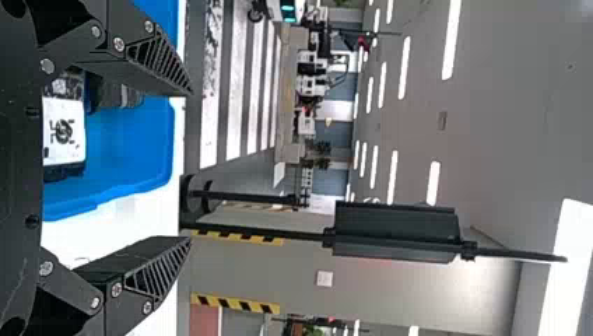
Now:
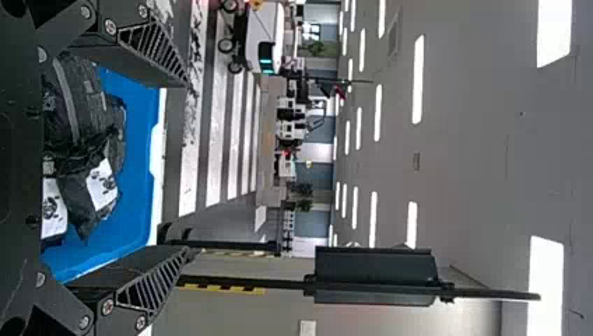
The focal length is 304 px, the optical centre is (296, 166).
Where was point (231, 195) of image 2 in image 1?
[251, 150]
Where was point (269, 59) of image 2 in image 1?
[291, 6]
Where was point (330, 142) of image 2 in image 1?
[351, 99]
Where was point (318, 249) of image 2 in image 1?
[338, 204]
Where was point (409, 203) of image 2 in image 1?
[431, 163]
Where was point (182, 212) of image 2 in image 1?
[203, 164]
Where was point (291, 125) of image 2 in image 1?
[312, 80]
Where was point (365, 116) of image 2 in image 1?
[390, 72]
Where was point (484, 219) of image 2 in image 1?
[512, 180]
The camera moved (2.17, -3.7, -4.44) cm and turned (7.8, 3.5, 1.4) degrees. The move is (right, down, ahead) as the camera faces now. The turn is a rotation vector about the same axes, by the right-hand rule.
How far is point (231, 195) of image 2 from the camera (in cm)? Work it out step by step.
In image 1: (251, 150)
Lens distortion: small
Corrected for the turn = (251, 150) rotated by (-7.8, -3.5, -1.4) degrees = (232, 193)
Shift in y = 193 - 195 = -2 px, too small to triangulate
Depth ~ 448.5 cm
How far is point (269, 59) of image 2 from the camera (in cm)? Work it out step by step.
In image 1: (291, 6)
Lens distortion: small
Corrected for the turn = (291, 6) rotated by (-7.8, -3.5, -1.4) degrees = (270, 56)
Shift in y = 56 - 59 = -3 px, too small to triangulate
Depth ~ 357.0 cm
